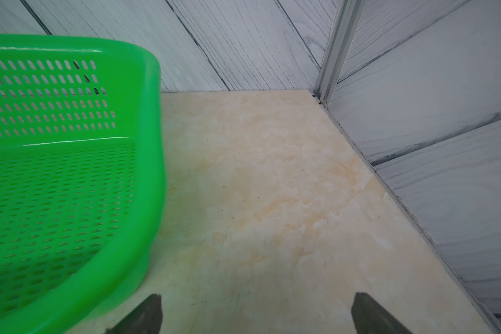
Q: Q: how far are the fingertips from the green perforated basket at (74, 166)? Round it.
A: 25 cm
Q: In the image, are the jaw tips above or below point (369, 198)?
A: below
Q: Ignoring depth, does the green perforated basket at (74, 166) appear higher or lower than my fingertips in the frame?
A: higher
